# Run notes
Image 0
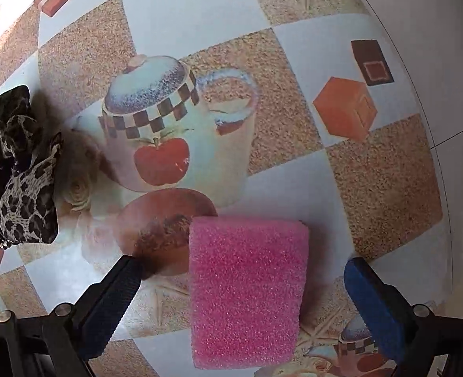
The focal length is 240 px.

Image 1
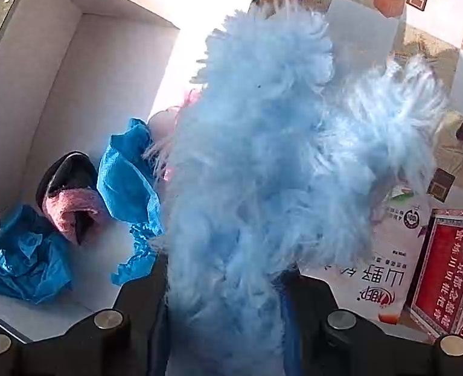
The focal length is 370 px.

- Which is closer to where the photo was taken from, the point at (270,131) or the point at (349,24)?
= point at (270,131)
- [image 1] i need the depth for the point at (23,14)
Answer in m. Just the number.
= 0.258
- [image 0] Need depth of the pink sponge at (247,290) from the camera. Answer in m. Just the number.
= 0.089
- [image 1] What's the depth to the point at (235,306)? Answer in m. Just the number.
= 0.095
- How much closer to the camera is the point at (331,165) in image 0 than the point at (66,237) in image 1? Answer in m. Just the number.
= 0.195
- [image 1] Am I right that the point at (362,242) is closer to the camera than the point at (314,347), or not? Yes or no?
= no
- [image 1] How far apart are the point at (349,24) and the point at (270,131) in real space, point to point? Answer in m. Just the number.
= 0.257
